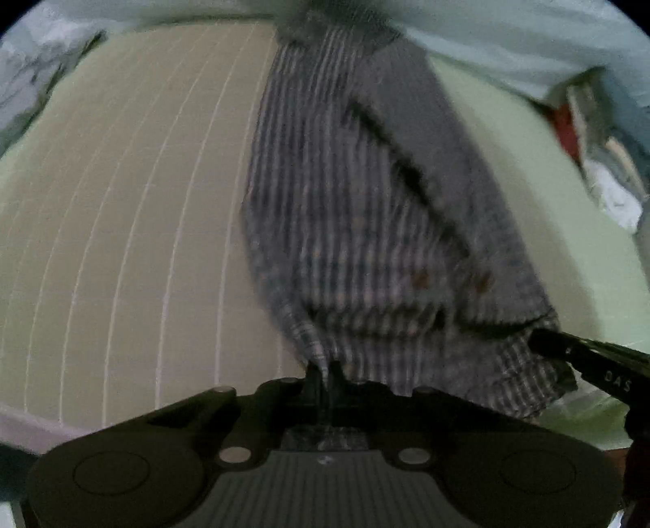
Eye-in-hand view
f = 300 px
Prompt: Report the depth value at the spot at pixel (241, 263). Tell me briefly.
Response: Maybe 19.6cm.

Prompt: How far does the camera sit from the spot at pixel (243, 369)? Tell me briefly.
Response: About 17.2cm from the camera.

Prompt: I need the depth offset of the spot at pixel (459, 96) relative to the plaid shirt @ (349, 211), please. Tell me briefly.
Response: Estimated 19.4cm.

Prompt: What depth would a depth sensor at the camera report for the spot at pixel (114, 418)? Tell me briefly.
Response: 14.2cm from the camera.

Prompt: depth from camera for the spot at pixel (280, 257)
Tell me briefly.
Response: About 19.0cm from the camera.

